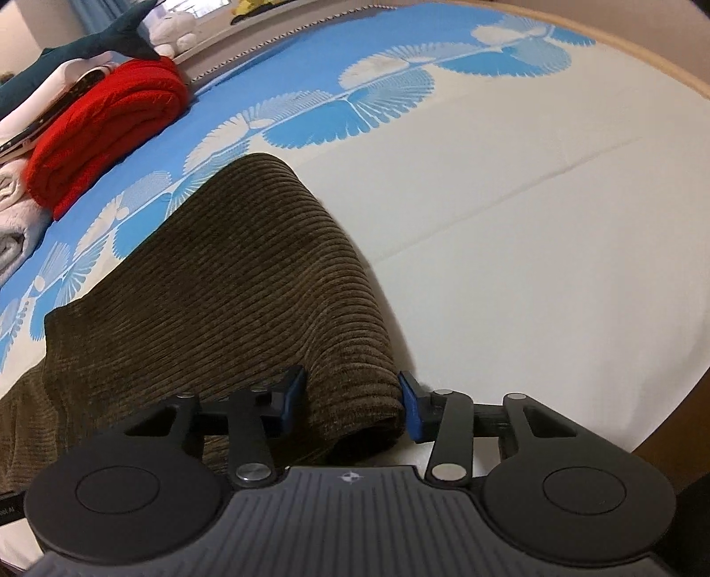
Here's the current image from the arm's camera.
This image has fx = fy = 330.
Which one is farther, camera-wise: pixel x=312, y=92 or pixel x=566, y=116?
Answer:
pixel x=312, y=92
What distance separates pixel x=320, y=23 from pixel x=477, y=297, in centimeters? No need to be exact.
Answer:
124
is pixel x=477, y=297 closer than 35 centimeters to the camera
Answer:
yep
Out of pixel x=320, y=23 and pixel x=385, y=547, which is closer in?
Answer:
pixel x=385, y=547
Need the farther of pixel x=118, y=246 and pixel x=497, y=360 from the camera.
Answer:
pixel x=118, y=246
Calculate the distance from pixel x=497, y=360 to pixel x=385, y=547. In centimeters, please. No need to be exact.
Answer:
19
